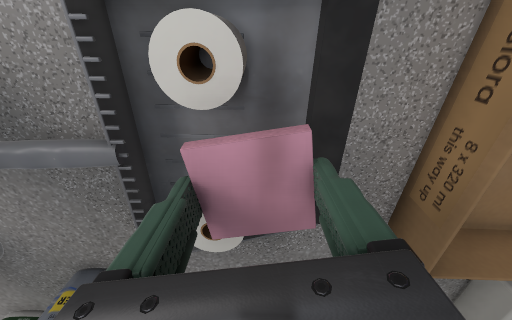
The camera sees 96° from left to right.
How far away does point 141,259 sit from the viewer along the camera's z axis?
0.087 m

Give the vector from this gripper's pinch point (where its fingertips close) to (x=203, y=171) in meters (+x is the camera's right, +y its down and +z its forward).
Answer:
(-0.031, -0.010, -0.013)

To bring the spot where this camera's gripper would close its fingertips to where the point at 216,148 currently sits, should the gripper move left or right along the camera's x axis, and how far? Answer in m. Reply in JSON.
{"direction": "left", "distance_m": 0.022}

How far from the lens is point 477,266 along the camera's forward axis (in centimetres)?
24.5

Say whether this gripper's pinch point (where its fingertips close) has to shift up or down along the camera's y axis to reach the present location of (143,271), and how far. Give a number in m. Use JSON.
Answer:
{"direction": "down", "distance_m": 0.023}

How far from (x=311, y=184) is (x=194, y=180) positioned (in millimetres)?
73

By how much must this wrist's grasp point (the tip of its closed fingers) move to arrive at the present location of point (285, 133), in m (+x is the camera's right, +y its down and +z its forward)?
(0.017, -0.032, -0.024)

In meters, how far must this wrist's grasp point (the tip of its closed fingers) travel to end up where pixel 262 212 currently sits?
0.020

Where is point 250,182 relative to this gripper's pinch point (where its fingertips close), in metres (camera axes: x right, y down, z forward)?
(-0.003, -0.003, -0.009)

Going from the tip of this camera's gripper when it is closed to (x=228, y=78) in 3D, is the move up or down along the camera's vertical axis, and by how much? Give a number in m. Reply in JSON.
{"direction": "up", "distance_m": 0.071}

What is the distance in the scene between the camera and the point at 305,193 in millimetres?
148

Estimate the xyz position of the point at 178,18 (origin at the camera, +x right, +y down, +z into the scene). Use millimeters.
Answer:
(-45, -83, 135)

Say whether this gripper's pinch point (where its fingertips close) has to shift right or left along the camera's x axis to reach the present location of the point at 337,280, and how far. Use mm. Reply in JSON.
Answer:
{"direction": "right", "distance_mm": 21}

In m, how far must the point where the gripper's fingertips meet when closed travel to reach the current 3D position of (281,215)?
0.028

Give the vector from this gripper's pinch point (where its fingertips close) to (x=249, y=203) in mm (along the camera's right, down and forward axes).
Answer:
(-3, 12, 0)

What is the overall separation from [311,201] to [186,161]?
0.084 metres

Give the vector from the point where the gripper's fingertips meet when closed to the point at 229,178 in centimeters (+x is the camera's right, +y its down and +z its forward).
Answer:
(-1.5, -0.6, -1.0)

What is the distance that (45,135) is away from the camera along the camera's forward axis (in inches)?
9.31

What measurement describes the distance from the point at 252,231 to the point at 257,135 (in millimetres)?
74

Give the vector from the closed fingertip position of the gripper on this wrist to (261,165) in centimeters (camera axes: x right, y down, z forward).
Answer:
(0.4, -1.4, -1.5)
